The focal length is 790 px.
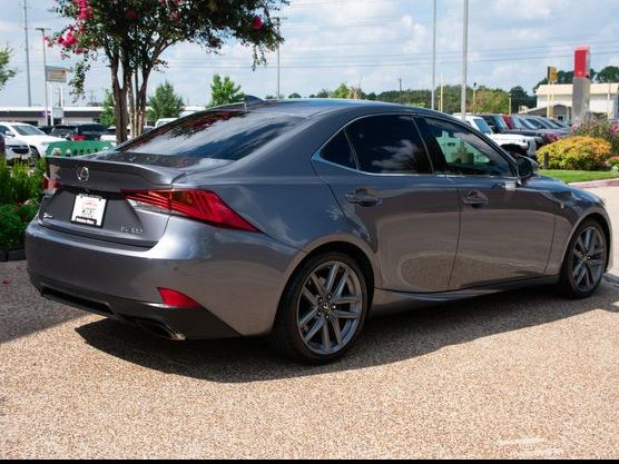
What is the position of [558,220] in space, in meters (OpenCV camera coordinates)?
(2.00, -0.09, 6.37)

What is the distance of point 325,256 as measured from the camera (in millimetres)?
4662

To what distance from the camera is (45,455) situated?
3.47 metres

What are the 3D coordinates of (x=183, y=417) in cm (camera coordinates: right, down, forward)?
(-62, 92, 393)

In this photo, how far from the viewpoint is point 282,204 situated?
14.8 feet

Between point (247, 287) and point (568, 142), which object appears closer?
point (247, 287)

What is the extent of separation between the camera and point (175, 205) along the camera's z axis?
421 cm

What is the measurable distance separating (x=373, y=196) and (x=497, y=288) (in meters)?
1.55

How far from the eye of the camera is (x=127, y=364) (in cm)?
472

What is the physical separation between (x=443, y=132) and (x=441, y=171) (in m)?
0.36

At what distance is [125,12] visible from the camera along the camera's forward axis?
1109cm

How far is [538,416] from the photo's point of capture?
407cm

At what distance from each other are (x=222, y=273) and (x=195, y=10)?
26.7ft

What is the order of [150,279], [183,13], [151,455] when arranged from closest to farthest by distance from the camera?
[151,455] → [150,279] → [183,13]

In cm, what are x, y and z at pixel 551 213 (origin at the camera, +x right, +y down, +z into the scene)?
(193, -15, 630)

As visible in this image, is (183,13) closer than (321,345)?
No

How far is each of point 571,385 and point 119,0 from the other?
8.64 m

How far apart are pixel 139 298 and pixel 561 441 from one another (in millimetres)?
2234

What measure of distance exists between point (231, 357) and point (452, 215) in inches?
71.6

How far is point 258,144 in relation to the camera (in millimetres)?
4749

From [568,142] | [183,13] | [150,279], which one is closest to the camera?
[150,279]

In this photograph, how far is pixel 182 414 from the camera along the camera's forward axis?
3972mm

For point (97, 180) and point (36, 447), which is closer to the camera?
point (36, 447)
